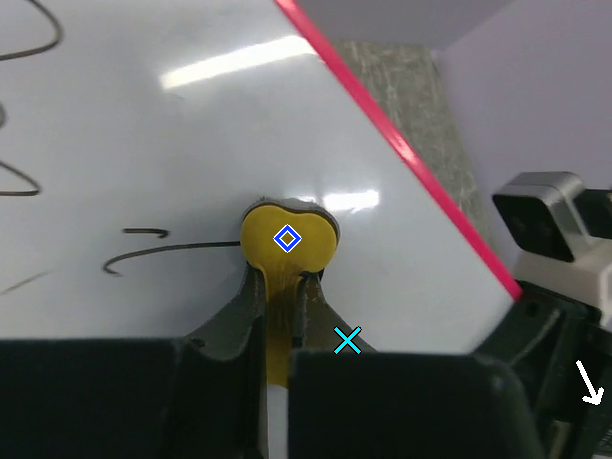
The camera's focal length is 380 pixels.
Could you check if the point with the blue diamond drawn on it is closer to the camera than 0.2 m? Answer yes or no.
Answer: Yes
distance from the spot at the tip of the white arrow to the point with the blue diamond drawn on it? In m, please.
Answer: 0.15 m
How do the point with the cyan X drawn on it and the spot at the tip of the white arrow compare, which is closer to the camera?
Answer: The point with the cyan X drawn on it
